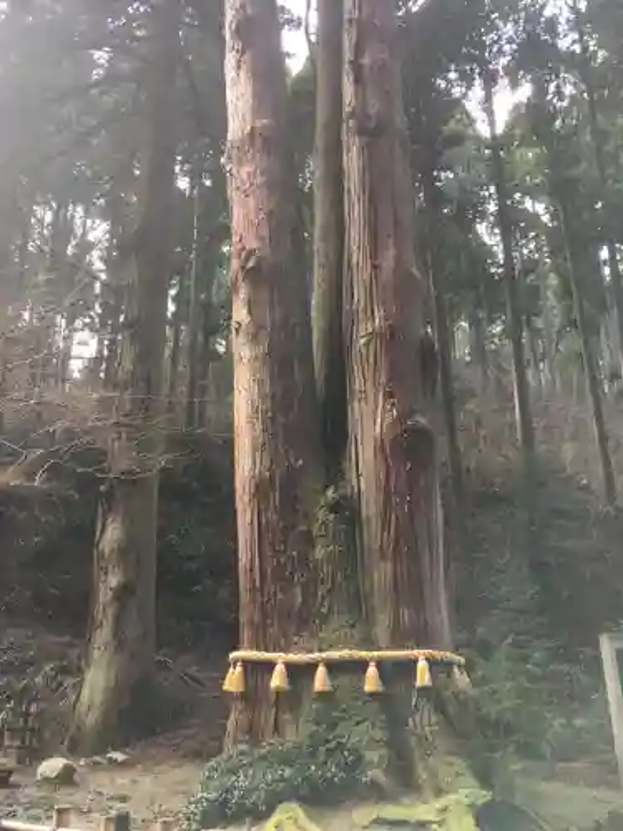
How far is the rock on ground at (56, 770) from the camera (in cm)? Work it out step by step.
Edge pixels: (36, 771), (77, 771)
True span ≈ 25.2 cm
Span in pixels = 77 − 36 = 41 px
Focal length ≈ 870 px
Distance = focal length × true span / span in pixels = 870 × 25.2 / 41 = 534.7 cm
